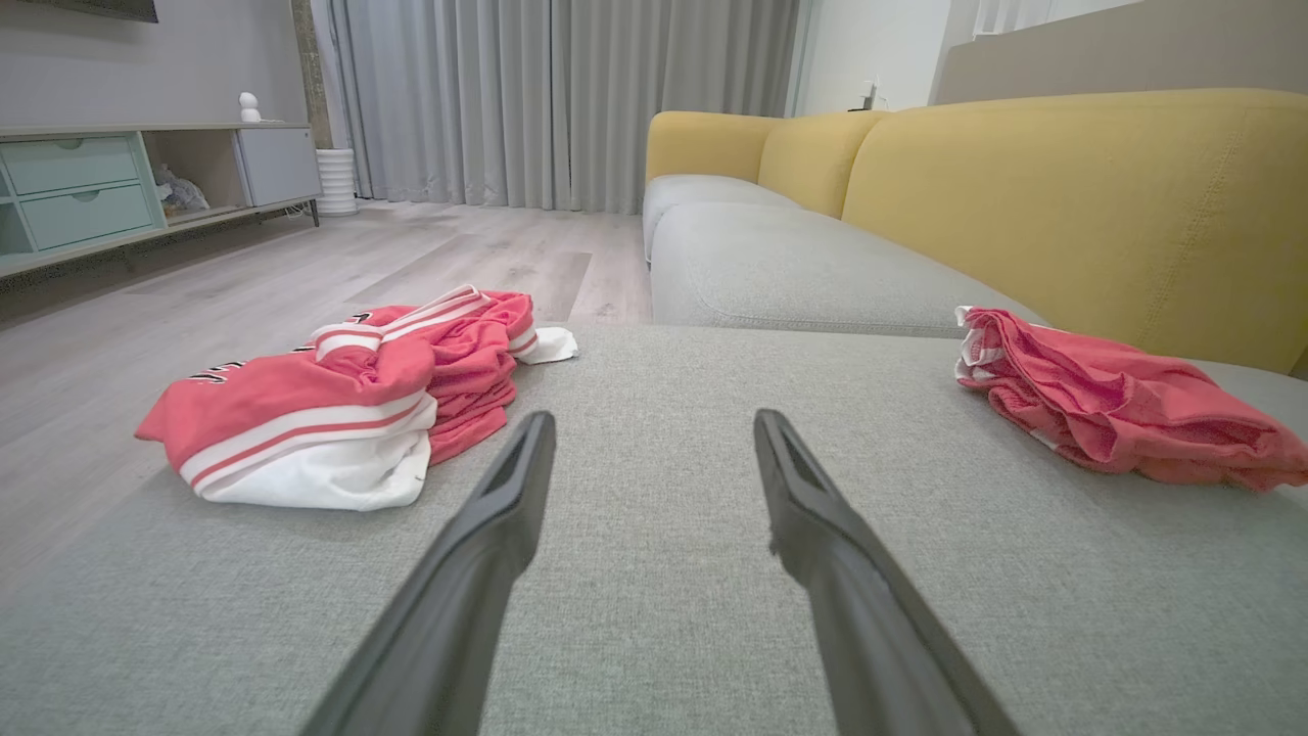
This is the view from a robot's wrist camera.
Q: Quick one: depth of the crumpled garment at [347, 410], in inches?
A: 9.5 in
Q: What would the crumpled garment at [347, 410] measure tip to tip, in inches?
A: 9.9 in
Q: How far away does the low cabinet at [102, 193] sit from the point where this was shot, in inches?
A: 59.2 in
